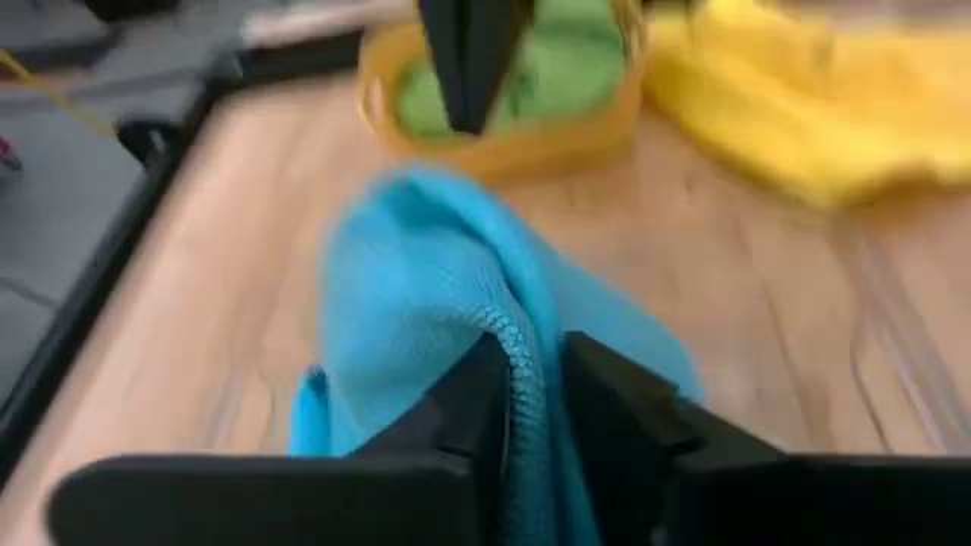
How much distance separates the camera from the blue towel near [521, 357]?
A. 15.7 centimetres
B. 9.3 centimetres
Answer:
B. 9.3 centimetres
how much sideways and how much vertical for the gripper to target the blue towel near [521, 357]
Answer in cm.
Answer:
0.4 centimetres to the left, 1.0 centimetres up
